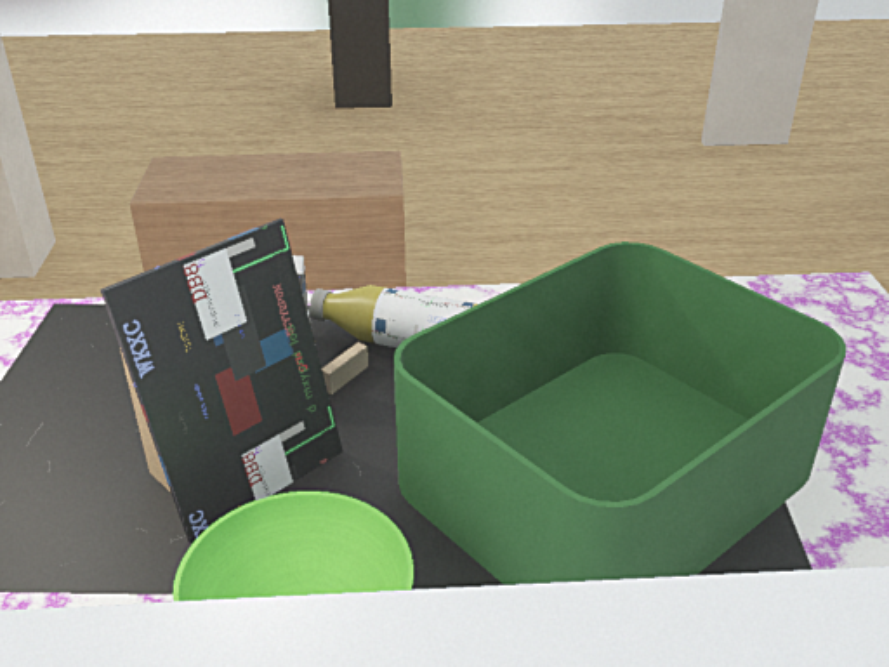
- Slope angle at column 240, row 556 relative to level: 48 degrees
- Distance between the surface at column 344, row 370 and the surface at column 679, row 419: 11.6 inches
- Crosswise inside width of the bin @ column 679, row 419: 8.5 inches
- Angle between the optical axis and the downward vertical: 56 degrees
